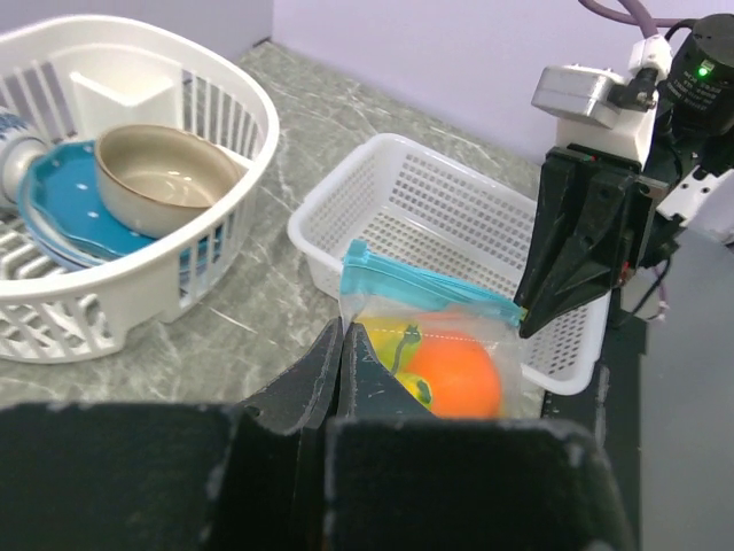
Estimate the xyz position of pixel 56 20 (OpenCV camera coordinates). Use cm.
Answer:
(-35.3, -29.6, 50.9)

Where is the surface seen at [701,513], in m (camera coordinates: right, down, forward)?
(0.365, 0.255, 0.483)

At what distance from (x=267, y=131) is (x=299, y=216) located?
0.317ft

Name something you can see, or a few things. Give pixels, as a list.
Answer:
- orange (458, 372)

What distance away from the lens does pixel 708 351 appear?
64.2 cm

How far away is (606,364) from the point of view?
0.583 metres

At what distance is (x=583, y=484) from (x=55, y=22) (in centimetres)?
67.4

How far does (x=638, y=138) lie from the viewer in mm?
264

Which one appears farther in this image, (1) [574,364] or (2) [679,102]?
(1) [574,364]

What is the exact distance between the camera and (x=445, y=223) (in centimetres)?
65.0

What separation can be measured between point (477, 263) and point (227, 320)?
0.355m

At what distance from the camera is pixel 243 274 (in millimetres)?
549

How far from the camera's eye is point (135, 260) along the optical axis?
341 mm

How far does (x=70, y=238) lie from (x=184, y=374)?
0.167 metres

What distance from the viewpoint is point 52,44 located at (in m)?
0.511

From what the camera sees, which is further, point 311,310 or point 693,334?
point 693,334

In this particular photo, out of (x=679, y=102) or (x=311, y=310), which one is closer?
(x=679, y=102)

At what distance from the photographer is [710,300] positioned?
718mm
